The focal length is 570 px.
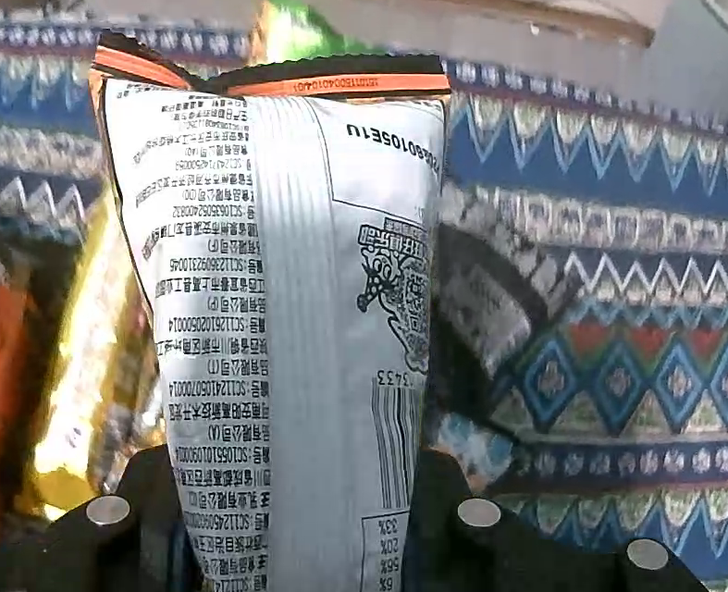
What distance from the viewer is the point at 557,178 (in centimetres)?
29.8

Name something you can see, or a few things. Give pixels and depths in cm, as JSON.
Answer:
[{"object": "cloth", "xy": [642, 331], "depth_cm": 27.4}]

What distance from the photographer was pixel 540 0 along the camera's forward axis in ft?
2.645

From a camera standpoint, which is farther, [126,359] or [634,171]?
[634,171]

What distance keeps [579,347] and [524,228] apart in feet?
0.223

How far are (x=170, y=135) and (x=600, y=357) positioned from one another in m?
0.246

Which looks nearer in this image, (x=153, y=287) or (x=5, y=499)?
(x=153, y=287)

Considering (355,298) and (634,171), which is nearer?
(355,298)

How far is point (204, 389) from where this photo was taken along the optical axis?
73mm

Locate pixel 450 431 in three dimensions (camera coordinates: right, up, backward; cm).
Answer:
(3.5, -5.4, -22.3)

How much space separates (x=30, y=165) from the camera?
0.903 feet

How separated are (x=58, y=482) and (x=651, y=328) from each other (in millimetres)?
291

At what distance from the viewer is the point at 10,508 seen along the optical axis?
0.675 ft

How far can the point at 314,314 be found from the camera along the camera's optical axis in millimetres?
80

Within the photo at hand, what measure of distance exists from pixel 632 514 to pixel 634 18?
846mm

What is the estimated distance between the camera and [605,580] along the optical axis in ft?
0.230

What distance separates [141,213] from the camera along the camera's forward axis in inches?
3.17

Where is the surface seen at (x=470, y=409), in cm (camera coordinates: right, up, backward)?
(4.7, -5.0, -24.6)
